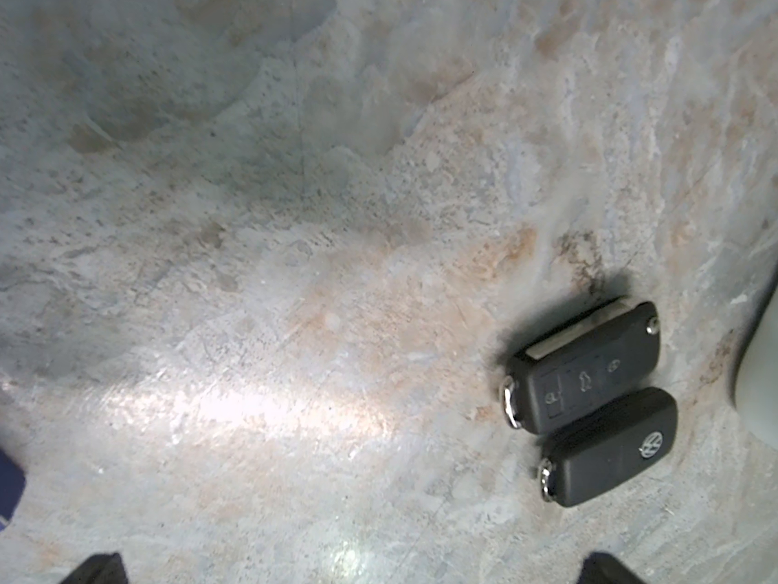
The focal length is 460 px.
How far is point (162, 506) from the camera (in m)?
0.144
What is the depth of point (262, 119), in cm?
11.9
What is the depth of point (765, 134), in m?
0.184
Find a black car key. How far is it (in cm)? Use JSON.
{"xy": [604, 449], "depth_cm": 18.7}
